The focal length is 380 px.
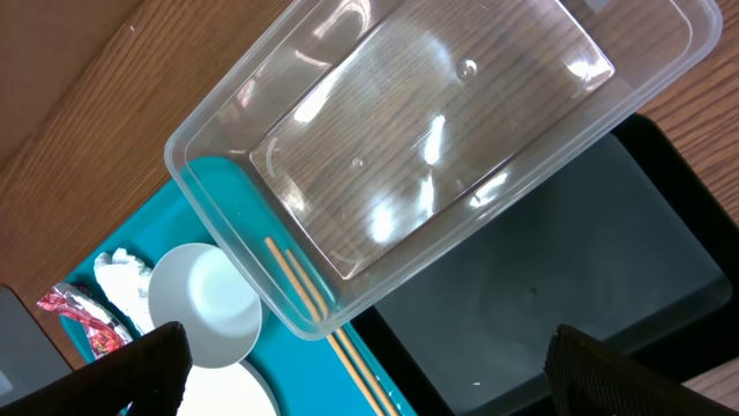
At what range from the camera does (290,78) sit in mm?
304

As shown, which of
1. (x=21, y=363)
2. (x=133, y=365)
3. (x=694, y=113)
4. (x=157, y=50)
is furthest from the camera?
(x=21, y=363)

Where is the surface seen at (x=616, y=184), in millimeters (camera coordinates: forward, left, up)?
(293, -197, 17)

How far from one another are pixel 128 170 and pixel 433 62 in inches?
13.30

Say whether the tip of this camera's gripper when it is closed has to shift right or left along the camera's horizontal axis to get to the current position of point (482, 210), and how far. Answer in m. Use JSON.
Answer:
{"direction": "right", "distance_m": 0.073}

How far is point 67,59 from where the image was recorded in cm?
38.2

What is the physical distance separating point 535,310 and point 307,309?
203mm

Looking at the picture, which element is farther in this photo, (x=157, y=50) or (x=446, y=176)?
(x=157, y=50)

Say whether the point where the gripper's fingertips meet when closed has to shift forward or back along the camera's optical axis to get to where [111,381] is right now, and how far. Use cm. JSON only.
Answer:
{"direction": "back", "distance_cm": 2.7}

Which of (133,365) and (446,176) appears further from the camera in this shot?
(446,176)

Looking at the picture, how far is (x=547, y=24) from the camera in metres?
0.292

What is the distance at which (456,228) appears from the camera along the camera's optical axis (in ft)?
0.791

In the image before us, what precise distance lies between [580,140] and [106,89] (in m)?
0.453

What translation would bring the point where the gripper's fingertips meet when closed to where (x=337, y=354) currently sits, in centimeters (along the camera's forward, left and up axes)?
(26.8, 2.7, -10.8)

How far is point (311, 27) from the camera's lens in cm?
26.0

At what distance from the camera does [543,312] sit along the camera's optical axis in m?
0.316

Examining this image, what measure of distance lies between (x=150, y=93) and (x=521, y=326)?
42.7 centimetres

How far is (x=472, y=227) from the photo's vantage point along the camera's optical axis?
23.2cm

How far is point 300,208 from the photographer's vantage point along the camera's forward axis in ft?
1.175

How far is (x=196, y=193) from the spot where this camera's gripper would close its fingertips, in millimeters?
224

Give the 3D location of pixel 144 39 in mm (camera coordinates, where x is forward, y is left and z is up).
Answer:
(383, 228, 172)

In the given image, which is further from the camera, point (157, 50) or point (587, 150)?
point (157, 50)

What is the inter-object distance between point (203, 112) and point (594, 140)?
9.95 inches

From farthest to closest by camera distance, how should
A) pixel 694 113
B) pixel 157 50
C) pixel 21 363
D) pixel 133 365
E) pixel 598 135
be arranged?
pixel 21 363 > pixel 157 50 > pixel 694 113 > pixel 598 135 > pixel 133 365

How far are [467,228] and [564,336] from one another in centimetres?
14.8

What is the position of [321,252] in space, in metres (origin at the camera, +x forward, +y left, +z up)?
(0.358, 0.042, -0.044)

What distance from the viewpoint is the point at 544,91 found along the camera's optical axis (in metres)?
0.298
